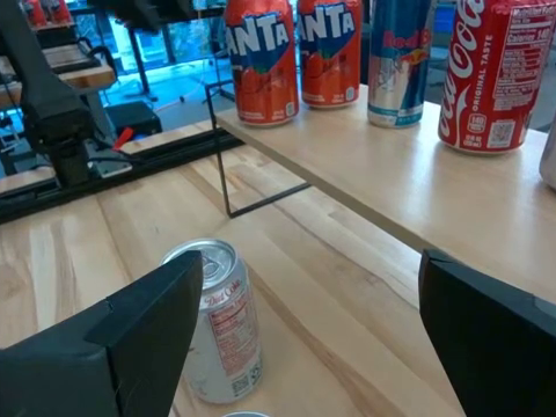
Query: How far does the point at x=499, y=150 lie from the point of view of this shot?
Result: 28.8 cm, roughly.
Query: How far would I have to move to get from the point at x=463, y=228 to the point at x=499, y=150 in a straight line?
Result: Looks like 10.1 cm.
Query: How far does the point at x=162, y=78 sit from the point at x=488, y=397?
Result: roughly 392.1 cm
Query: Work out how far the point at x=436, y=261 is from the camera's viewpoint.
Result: Close to 10.2 cm.
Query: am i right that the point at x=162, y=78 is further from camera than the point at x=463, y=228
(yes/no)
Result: yes
